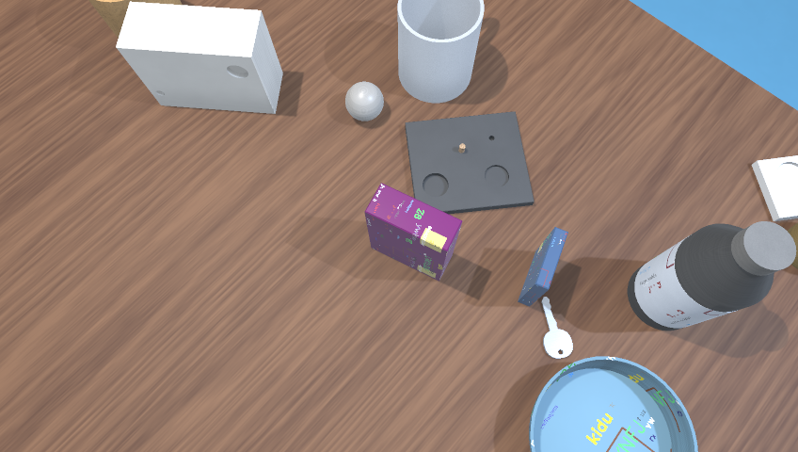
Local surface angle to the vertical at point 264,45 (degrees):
0°
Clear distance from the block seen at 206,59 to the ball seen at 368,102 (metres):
0.07m
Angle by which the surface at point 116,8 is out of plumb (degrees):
1°
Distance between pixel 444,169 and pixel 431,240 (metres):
0.12m
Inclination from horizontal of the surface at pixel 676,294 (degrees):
90°
